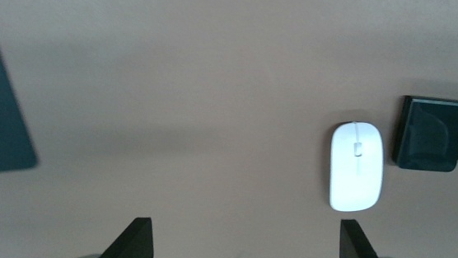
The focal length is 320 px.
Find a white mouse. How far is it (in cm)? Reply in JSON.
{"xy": [356, 173], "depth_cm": 35.5}
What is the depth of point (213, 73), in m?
0.341
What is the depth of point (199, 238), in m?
0.402
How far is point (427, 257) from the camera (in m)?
0.424
